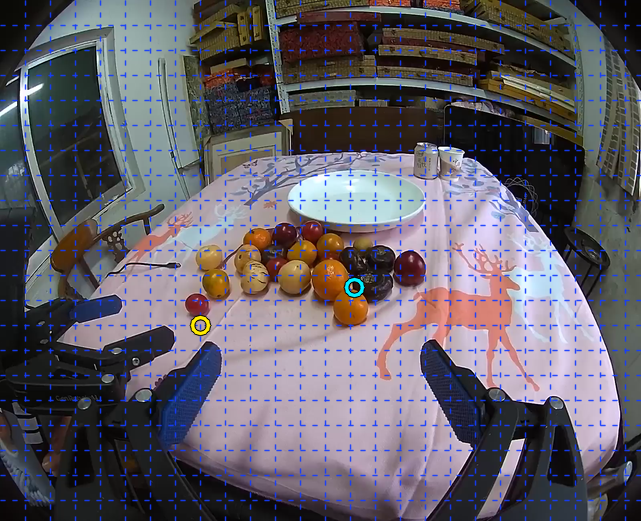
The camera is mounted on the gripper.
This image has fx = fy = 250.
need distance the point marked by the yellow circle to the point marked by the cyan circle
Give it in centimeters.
About 19.3 cm
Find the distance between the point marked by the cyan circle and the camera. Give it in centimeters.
About 28.6 cm
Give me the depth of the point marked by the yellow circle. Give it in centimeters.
About 27.3 cm
